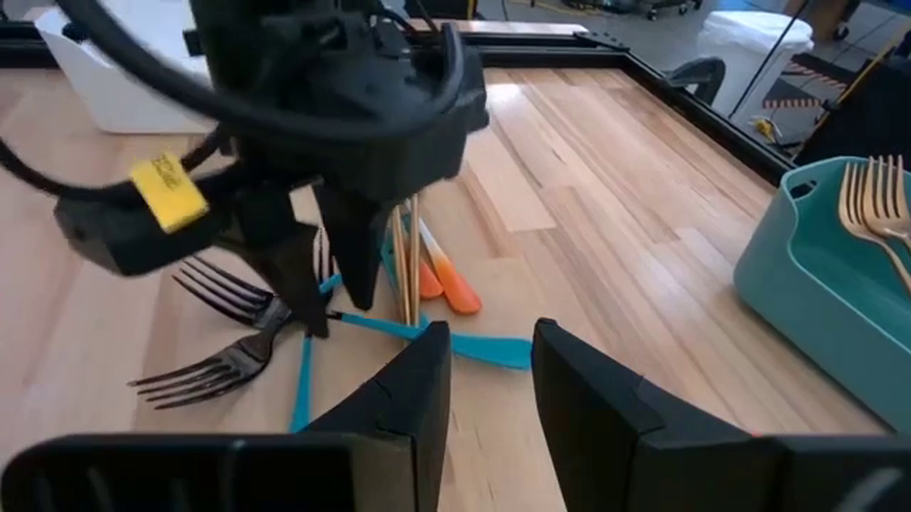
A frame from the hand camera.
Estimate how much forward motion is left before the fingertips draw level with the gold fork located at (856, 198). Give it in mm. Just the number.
219
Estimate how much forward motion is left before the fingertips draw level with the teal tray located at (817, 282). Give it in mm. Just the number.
142
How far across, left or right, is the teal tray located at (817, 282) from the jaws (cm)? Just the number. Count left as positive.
-19.5
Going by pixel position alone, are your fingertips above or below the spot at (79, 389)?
above
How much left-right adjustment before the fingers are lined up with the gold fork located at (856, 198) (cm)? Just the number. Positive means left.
-27.1
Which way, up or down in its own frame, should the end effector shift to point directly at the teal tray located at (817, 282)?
down
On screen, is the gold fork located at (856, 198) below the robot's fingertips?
no
